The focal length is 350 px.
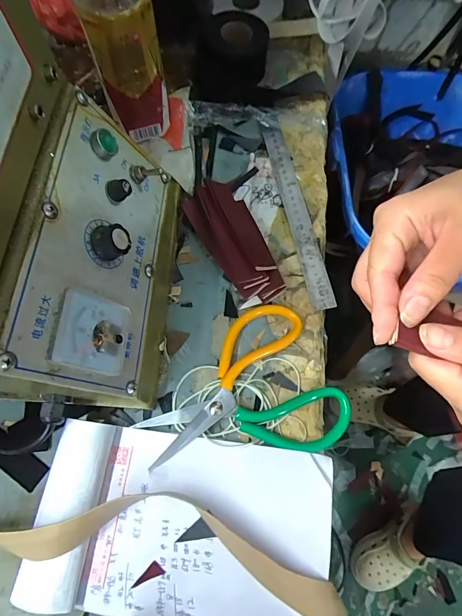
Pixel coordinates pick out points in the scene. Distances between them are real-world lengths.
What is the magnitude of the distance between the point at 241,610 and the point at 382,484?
78.7 centimetres

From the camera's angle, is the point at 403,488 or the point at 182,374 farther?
the point at 403,488

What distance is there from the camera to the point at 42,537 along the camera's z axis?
0.808ft

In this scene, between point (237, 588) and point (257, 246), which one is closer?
point (237, 588)

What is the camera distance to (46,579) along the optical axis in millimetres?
249

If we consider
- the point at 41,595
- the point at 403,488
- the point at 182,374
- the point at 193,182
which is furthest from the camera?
the point at 403,488

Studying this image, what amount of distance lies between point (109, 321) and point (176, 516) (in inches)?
6.67

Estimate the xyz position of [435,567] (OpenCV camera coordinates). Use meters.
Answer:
(0.494, 0.626, 0.849)

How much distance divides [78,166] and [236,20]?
33.4 cm

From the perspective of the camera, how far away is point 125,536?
275 mm

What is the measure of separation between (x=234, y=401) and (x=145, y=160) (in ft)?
0.741

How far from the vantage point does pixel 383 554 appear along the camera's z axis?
0.807m

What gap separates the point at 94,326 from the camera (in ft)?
0.767

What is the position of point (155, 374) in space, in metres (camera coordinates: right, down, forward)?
(-0.071, 0.062, 0.332)

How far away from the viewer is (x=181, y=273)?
374mm

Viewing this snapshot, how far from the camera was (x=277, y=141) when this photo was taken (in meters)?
0.434

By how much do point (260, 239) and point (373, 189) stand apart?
1.314 feet

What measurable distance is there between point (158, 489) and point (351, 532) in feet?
2.572

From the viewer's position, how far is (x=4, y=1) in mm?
185

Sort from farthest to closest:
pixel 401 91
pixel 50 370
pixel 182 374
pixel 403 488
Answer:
pixel 403 488 > pixel 401 91 > pixel 182 374 > pixel 50 370

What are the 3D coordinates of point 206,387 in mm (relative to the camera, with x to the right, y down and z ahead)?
(-23, 75, 331)

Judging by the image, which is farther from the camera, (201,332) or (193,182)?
(193,182)

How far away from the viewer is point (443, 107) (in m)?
0.725
